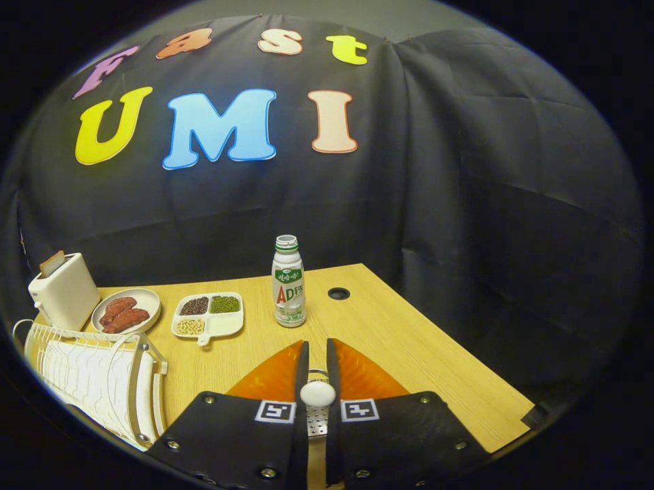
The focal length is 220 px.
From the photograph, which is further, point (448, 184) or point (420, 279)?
point (420, 279)

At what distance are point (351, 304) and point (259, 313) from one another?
0.208 m

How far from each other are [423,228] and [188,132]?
0.883 meters

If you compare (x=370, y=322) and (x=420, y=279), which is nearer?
(x=370, y=322)

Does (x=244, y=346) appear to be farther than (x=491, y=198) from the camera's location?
No

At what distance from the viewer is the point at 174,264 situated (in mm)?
597

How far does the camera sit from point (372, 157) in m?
0.765

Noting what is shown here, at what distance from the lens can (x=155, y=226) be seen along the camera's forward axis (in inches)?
21.22

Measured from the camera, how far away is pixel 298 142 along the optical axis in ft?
2.185

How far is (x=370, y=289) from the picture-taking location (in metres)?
0.556

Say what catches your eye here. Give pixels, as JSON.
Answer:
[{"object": "orange plate", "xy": [274, 379]}]

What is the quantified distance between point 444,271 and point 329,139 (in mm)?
662

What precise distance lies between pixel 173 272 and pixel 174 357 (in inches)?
16.12

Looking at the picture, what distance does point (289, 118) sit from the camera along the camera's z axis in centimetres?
62.8

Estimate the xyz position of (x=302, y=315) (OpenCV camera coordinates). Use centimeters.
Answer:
(-4.6, 15.2, 40.4)

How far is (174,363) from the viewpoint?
10.56 inches

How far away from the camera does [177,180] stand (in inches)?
21.20

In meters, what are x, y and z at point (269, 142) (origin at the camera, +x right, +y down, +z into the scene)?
(-0.180, -0.379, 0.629)
